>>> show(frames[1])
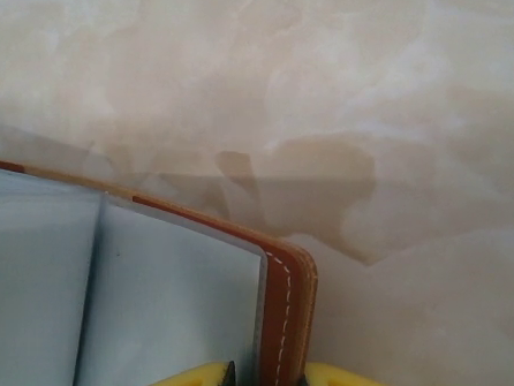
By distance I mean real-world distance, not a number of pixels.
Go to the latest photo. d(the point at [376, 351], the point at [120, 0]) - 117 mm
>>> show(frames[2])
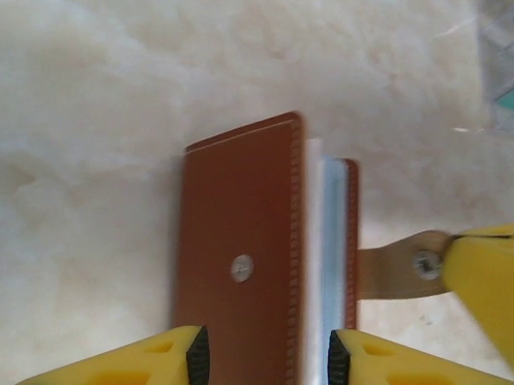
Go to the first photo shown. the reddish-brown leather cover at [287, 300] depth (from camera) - 89 mm
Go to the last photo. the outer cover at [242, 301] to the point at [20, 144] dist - 103 mm
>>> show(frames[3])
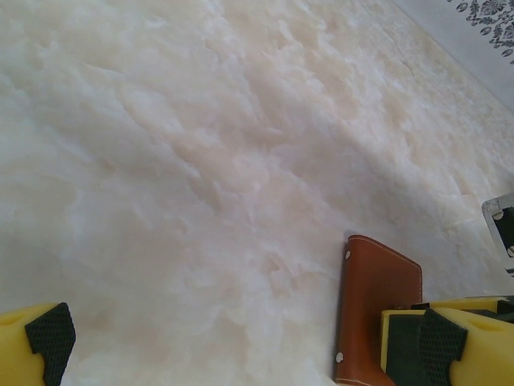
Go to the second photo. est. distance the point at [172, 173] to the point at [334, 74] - 128 mm
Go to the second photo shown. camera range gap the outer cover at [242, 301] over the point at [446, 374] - 70 mm
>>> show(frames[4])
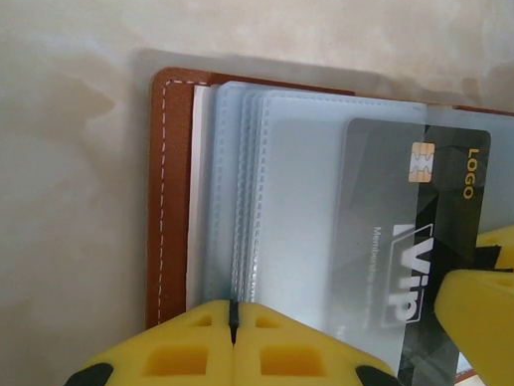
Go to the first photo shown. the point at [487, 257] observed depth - 92 mm
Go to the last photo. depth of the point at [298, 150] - 91 mm
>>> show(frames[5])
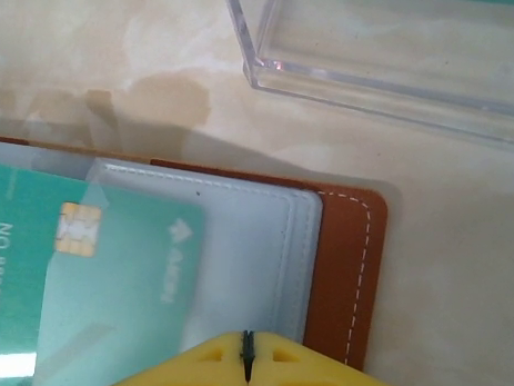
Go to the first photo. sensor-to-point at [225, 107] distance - 117 mm
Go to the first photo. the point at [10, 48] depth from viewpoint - 148 mm
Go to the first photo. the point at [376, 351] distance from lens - 99 mm
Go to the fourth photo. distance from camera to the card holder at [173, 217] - 87 mm
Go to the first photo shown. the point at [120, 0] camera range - 132 mm
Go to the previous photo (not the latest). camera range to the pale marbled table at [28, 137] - 76 mm
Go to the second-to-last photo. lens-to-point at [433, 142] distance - 111 mm
